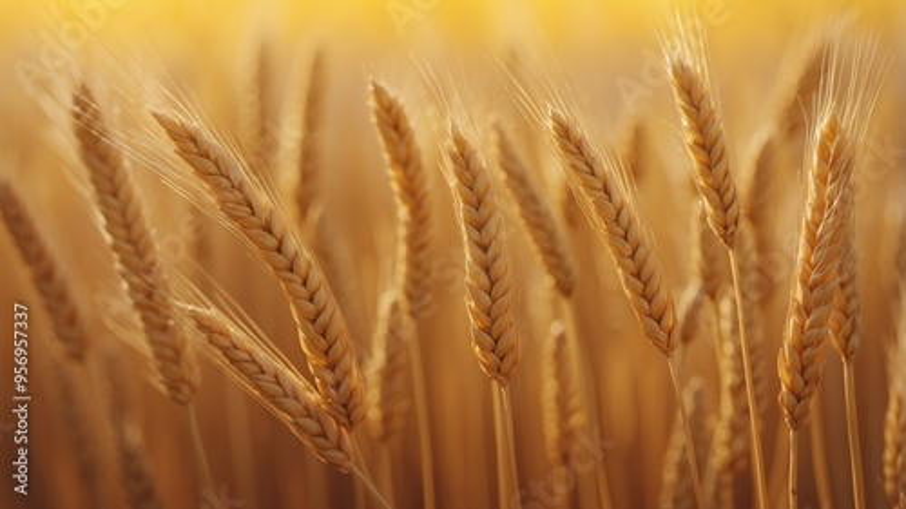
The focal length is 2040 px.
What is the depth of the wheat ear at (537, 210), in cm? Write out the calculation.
Endpoints: (494, 122), (571, 296)
Real size ≈ 6.5 cm
Apparent size = √((571 − 494)² + (296 − 122)²) = 190 px
Depth = focal length × real size ÷ apparent size = 2040 × 6.5 ÷ 190 = 69.8 cm
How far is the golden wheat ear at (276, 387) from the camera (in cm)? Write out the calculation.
Endpoints: (185, 303), (350, 471)
Real size ≈ 7.3 cm
Apparent size = √((350 − 185)² + (471 − 303)²) = 235 px
Depth = focal length × real size ÷ apparent size = 2040 × 7.3 ÷ 235 = 63.4 cm
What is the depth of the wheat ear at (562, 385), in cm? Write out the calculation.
Endpoints: (556, 320), (567, 465)
Real size ≈ 5.3 cm
Apparent size = √((567 − 556)² + (465 − 320)²) = 145 px
Depth = focal length × real size ÷ apparent size = 2040 × 5.3 ÷ 145 = 74.6 cm
